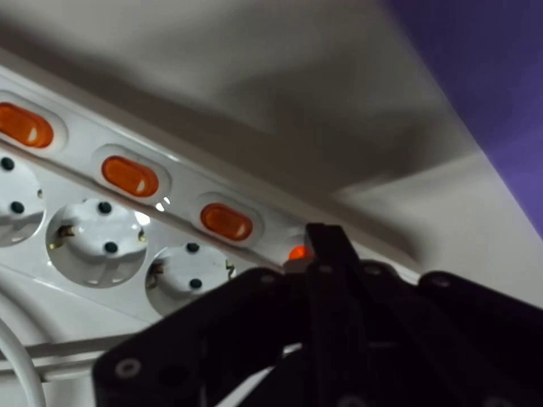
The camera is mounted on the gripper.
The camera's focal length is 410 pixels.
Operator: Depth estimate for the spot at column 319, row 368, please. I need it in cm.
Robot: 7.8 cm
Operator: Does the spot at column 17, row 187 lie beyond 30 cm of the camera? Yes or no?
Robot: No
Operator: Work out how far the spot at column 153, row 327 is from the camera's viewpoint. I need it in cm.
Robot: 9.7 cm
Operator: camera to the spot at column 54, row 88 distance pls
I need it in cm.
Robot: 15.1 cm
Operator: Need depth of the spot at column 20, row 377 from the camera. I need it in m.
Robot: 0.196 m
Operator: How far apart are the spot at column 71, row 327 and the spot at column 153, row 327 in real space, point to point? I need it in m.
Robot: 0.148 m
